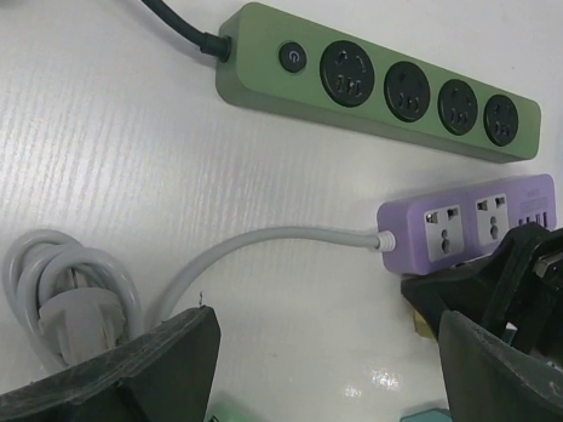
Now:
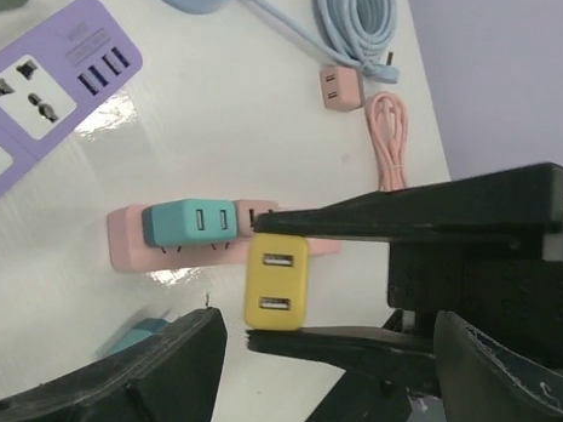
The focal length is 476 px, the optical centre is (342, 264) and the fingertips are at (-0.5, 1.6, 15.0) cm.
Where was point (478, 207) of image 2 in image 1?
out of view
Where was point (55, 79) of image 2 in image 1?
[508, 214]
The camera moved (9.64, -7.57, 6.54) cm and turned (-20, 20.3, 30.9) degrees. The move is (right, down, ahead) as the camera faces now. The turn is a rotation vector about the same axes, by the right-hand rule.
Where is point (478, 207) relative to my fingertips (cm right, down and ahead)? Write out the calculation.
Match in image 1: out of view, so can't triangulate
Estimated depth ≈ 17.8 cm
Right of the camera = (x - centre x) × depth / focal length = (478 - 342) × 17.8 / 476 = 5.1 cm
Down from the camera = (y - centre y) × depth / focal length = (207 - 264) × 17.8 / 476 = -2.1 cm
From the fingertips = (right, down, depth) - fingertips = (5.1, -2.1, 17.8) - (-0.5, 1.6, 15.0) = (5.6, -3.7, 2.8) cm
If I closed now, would that point be between the fingertips? no
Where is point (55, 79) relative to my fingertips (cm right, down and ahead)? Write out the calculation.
Match in image 1: (508, 214)
Lens distortion: small
With the camera's turn undone = (508, 214) rotated by (20, -20.3, -30.9) degrees = (249, 3)
Disparity in x = 249 - 55 = 194 px
Pixels from centre = 249 - 342 = -93 px
Depth = (focal length × move right - pixels from centre × move ahead) / disparity = (476 × 9.64 - (-93) × 6.54) / 194 = (4588.64 - (-608.22)) / 194 = 5196.86 / 194 = 26.8 cm
Right of the camera ≈ -16.4 cm
Down from the camera ≈ -10.5 cm
From the fingertips = (right, down, depth) - fingertips = (-16.4, -10.5, 26.8) - (-0.5, 1.6, 15.0) = (-15.9, -12.1, 11.8) cm
If I closed now, would that point be between the fingertips? no
